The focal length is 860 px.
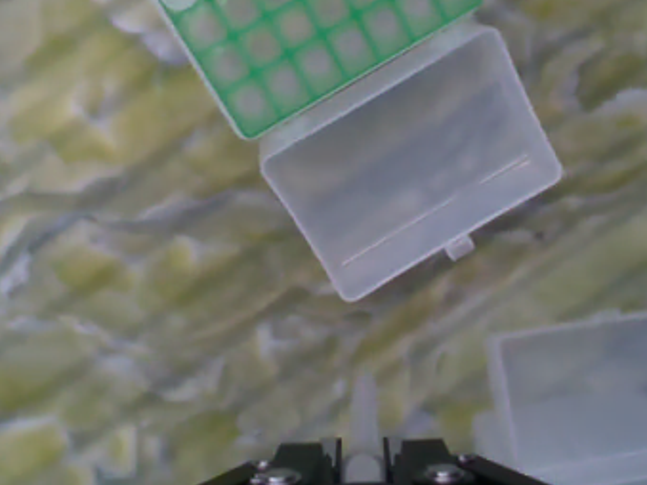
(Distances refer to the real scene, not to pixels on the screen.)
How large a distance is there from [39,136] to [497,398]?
1.093 ft

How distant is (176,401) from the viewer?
0.561 meters

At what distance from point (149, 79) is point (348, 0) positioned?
0.567 ft

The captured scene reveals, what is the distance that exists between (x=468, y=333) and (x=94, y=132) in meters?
0.266

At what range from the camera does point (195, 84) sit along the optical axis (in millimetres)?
502

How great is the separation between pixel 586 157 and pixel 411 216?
4.67 inches

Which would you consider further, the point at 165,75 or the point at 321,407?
the point at 321,407

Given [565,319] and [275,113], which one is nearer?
[275,113]

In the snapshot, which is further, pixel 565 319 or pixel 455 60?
pixel 565 319

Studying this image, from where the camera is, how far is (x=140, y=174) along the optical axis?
516 millimetres

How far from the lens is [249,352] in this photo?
556 mm

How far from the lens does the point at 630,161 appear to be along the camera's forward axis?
542mm

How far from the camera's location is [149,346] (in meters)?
0.549

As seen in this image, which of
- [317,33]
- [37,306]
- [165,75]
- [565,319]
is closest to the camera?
[317,33]

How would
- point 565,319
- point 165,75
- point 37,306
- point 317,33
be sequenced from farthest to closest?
point 565,319, point 37,306, point 165,75, point 317,33

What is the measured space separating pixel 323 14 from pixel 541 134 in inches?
4.94

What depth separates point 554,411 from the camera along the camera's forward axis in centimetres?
59.0

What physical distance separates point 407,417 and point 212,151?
0.221 m

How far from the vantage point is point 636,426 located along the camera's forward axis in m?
0.544

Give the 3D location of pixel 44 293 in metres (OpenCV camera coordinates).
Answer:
(-0.167, 0.030, 0.532)

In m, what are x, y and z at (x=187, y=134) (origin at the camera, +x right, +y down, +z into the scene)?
(-0.079, -0.063, 0.511)

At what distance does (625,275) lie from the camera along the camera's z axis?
1.858 feet

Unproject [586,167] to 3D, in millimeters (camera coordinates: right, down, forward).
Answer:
(168, -48, 541)
